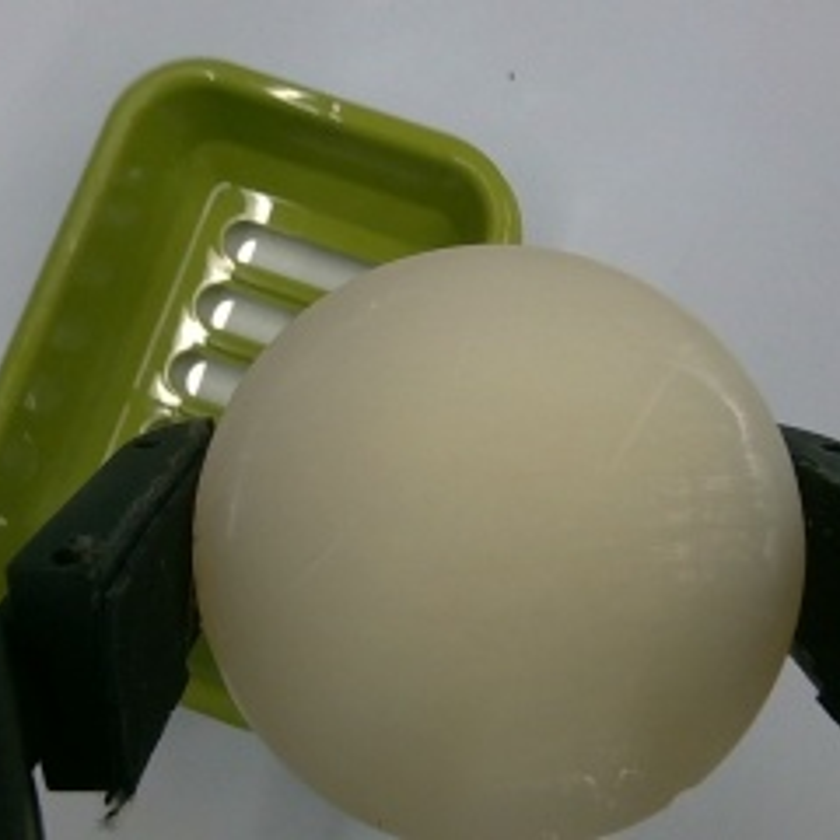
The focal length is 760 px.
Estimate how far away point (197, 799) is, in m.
0.18
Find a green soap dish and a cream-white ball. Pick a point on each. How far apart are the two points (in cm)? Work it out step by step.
Green soap dish: pixel (260, 187), depth ≈ 18.9 cm
Cream-white ball: pixel (502, 530), depth ≈ 7.5 cm
Gap across the image ≈ 8.3 cm
Depth gap = 18.9 − 7.5 = 11.4 cm
Total distance = √(gap across the image² + depth gap²) = √(8.3² + 11.4²) = 14.1 cm
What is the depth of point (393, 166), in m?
0.17
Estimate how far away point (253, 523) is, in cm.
7.9
